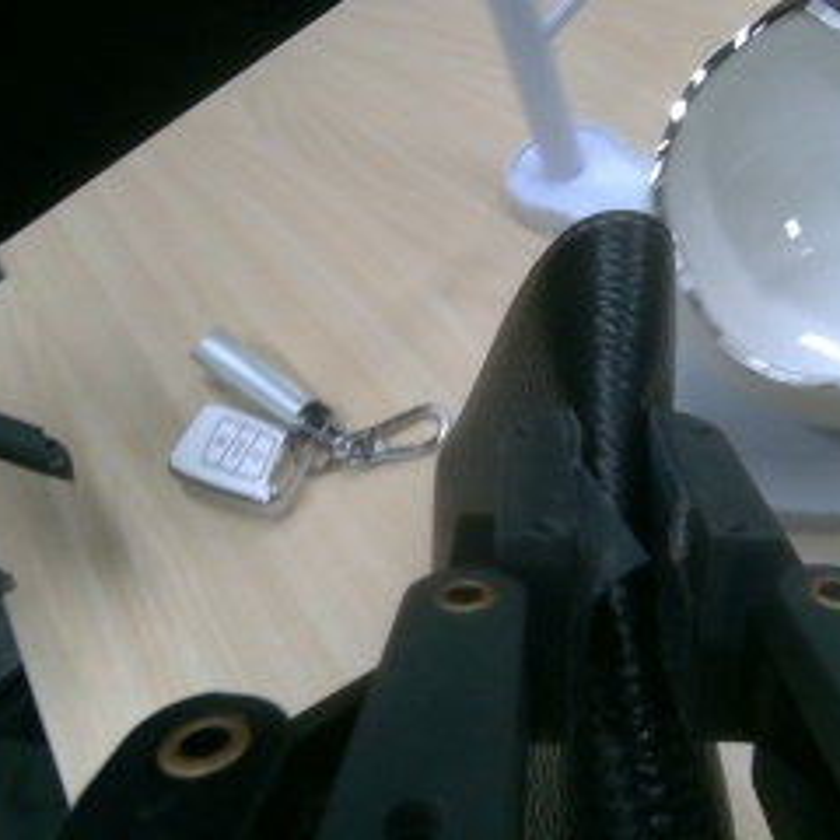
- object width the fob located at x=239, y=460: 37 mm
- distance camera to the fob located at x=239, y=460: 320 mm
- the silver carabiner camera depth: 324 mm
